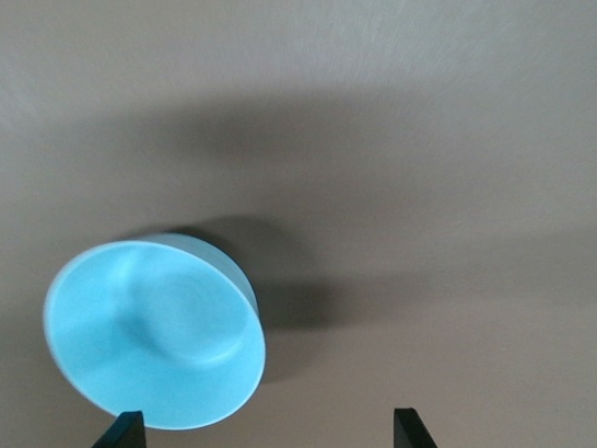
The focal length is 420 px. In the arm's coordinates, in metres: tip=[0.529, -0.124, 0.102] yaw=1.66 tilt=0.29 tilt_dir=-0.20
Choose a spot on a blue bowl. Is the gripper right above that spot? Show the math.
Blue bowl: at (155, 333)
Where the gripper would land: (292, 293)
Gap right in the picture ≈ -0.092 m
Gap up in the picture ≈ -0.030 m
Picture right, in the arm's axes = (cos(yaw), sin(yaw)) = (cos(1.66), sin(1.66)) = (-0.089, 0.996)
Picture up, in the arm's axes = (-sin(yaw), cos(yaw)) = (-0.996, -0.089)
Move = gap right × picture right + gap up × picture up = -0.092 × (-0.089, 0.996) + (-0.030) × (-0.996, -0.089) = (0.038, -0.089) m
Goal = tip + move = (0.529, -0.124) + (0.038, -0.089) = (0.567, -0.213) m
Length of the move = √(0.038² + (-0.089)²) = 0.097 m
Lined up (within 0.02 m)? 0.097 ≥ 0.02, so no
